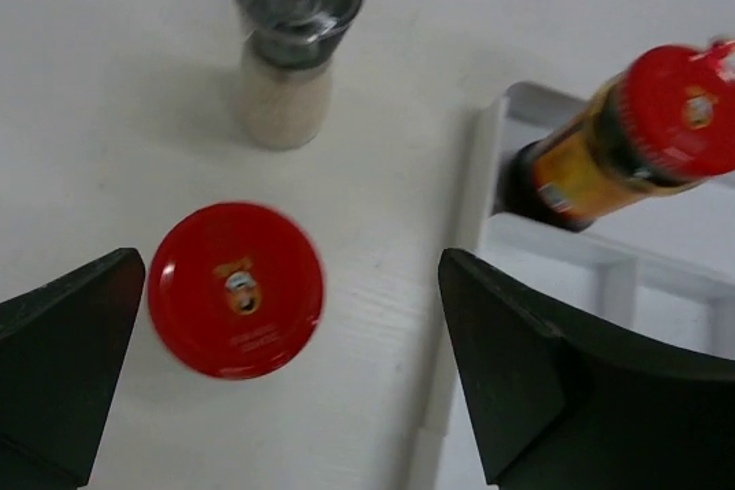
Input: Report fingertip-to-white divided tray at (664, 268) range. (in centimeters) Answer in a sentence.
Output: The fingertips are 29 centimetres from the white divided tray at (664, 268).
